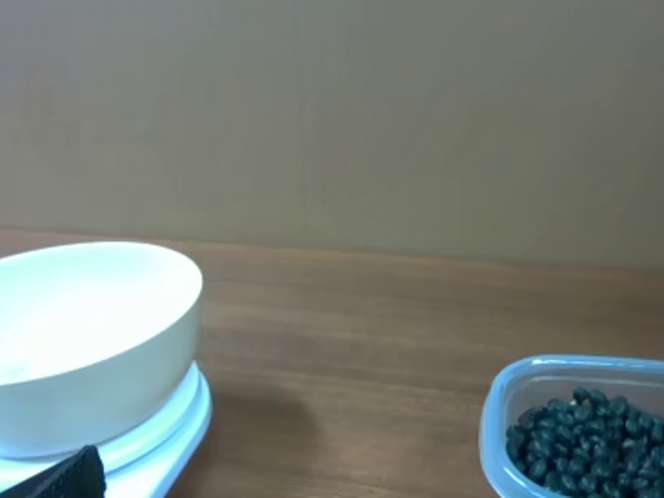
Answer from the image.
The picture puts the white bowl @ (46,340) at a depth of 413 mm.
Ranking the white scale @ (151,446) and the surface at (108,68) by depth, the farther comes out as the surface at (108,68).
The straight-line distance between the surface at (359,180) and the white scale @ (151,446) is 368 mm.
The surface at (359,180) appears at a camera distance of 626 mm.
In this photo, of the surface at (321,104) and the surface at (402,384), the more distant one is the surface at (321,104).
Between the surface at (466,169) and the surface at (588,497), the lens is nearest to the surface at (588,497).
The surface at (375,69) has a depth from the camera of 579 mm.
